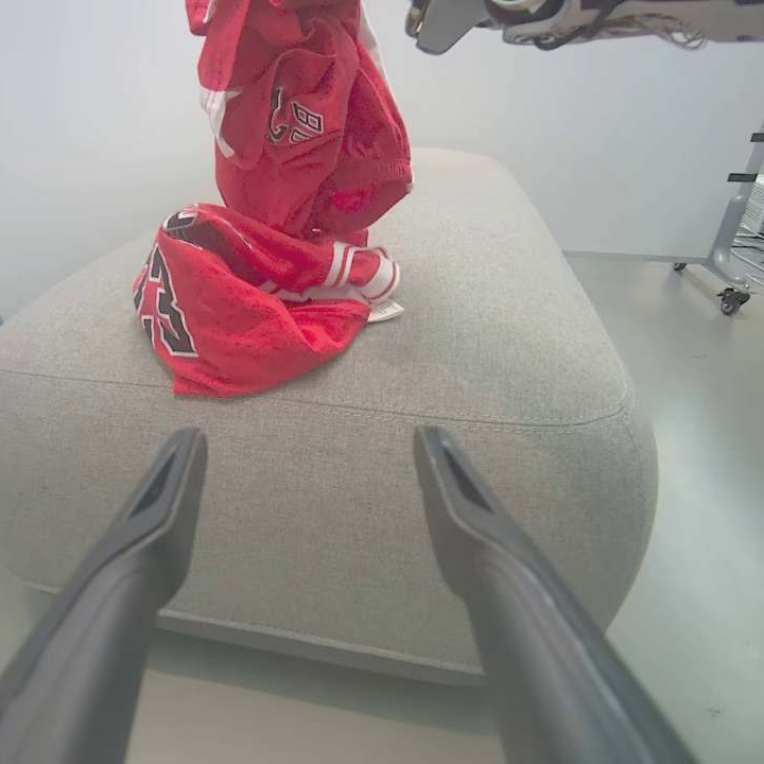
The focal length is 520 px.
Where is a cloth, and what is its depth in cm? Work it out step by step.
Location: (256, 298)
Edge pixels: (245, 394), (275, 231)
Size in pixels = sqrt((275 - 245)**2 + (394 - 231)**2) = 166 px
Physical size ~ 11.4 cm
Distance from the camera = focal length * physical size / size in pixels = 520 * 11.4 / 166 = 35.7 cm
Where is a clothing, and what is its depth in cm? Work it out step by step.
Location: (307, 125)
Edge pixels: (211, 126), (391, 96)
Size in pixels = sqrt((391 - 211)**2 + (126 - 96)**2) = 182 px
Physical size ~ 11.2 cm
Distance from the camera = focal length * physical size / size in pixels = 520 * 11.2 / 182 = 32.0 cm
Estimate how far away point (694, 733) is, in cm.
47.4
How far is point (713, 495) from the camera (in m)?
0.77
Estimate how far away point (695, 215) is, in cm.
138.5
